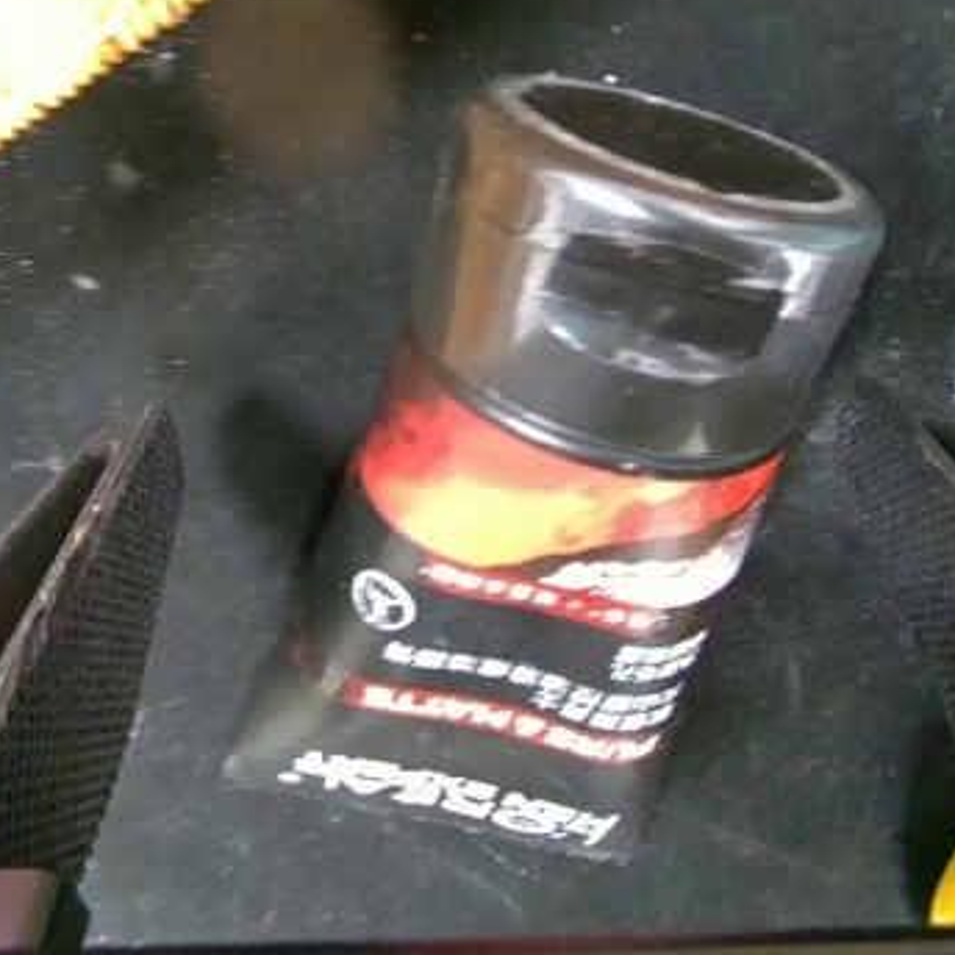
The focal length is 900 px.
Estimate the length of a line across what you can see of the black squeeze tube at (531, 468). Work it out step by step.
Physical size: about 4.5 cm
Edge pixels: (379, 413), (741, 546)
Apparent size = sqrt((741 - 379)^2 + (546 - 413)^2) = 386 px
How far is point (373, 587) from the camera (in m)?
0.115
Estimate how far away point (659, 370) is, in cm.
8.9
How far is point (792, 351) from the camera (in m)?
0.091
